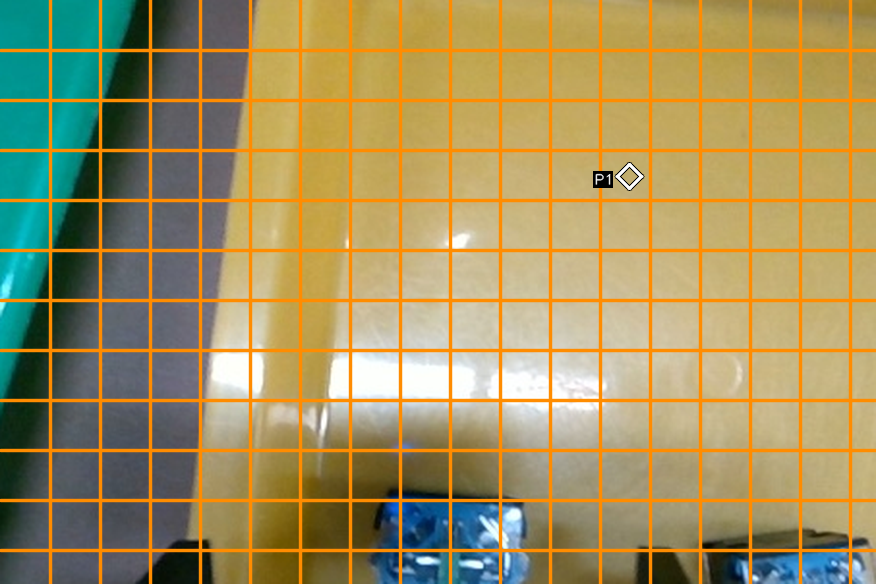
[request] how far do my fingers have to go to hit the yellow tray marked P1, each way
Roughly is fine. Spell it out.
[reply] Right by six centimetres, up by nine centimetres, forward by seven centimetres.
